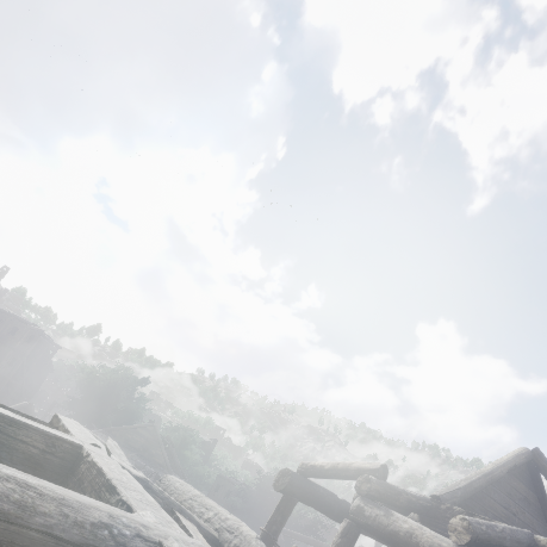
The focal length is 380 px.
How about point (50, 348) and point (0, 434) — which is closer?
point (0, 434)

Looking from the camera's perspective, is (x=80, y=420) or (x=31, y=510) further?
(x=80, y=420)

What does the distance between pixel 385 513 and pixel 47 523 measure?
23.5 ft

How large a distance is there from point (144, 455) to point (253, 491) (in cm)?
1354

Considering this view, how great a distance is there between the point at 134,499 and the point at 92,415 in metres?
54.5

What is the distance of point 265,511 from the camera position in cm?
3879

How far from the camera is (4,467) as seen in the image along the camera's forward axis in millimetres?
1923

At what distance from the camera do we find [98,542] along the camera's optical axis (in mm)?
1942

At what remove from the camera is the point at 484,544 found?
20.1 feet

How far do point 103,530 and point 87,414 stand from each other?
55204 mm

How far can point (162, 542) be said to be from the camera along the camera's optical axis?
2.15 metres

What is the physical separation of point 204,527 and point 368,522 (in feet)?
13.5

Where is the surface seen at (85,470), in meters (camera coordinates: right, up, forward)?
(-1.82, -1.92, 3.71)

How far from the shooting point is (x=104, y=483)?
10.5 ft

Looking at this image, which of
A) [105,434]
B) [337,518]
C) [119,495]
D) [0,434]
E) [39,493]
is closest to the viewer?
[39,493]

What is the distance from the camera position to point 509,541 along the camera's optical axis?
6533 millimetres

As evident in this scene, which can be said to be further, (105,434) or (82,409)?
(82,409)

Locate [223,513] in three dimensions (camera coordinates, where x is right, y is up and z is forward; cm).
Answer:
(-68, -335, 524)

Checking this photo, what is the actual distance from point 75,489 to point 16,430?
87cm

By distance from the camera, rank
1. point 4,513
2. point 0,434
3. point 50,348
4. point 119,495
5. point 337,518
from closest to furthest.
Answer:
point 4,513
point 119,495
point 0,434
point 337,518
point 50,348

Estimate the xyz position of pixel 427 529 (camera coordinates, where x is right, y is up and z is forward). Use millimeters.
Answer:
(2734, -4560, 6534)

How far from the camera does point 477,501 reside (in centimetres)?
1031

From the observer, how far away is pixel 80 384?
161 feet
